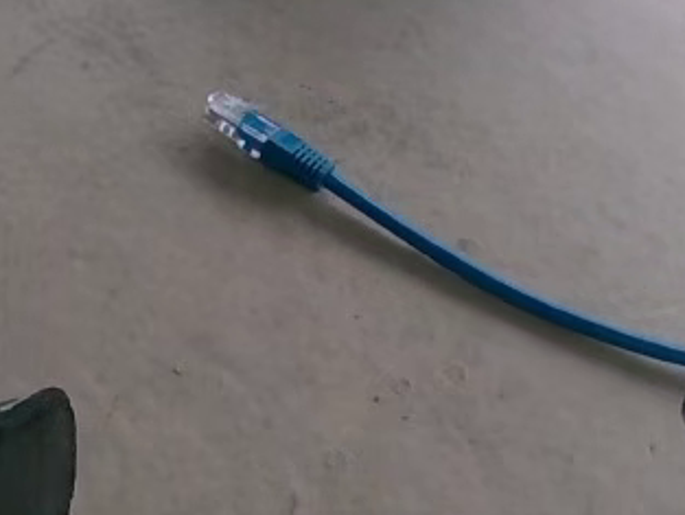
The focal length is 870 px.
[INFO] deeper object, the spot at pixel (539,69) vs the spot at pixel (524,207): the spot at pixel (539,69)
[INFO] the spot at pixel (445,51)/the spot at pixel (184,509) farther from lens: the spot at pixel (445,51)
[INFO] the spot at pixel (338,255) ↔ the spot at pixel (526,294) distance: 47 millimetres
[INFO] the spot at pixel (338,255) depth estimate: 209 millimetres
